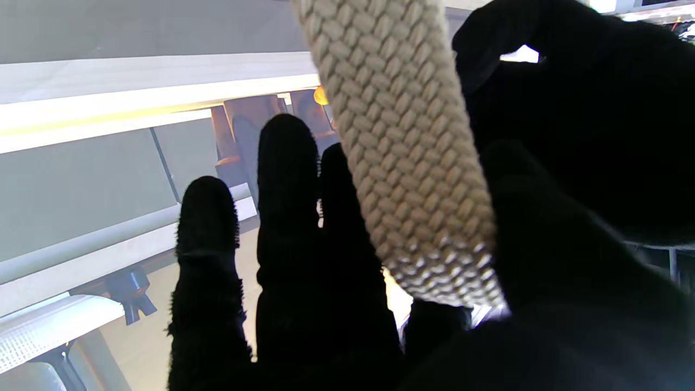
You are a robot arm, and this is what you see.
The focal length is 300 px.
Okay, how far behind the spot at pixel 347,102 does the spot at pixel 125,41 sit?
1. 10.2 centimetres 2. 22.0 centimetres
2
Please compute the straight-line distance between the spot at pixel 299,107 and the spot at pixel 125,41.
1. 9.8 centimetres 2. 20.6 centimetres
2
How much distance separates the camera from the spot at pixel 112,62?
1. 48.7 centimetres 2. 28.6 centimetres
2
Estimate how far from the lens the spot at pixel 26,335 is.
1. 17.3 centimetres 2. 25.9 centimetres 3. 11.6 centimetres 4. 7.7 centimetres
2
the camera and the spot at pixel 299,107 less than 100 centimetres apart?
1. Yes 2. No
1
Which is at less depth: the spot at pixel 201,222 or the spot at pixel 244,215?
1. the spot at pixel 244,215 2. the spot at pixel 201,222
2
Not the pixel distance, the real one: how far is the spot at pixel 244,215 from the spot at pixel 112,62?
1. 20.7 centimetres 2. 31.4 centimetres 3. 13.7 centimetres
1
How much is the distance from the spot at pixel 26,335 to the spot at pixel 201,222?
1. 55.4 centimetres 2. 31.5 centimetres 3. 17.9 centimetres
2
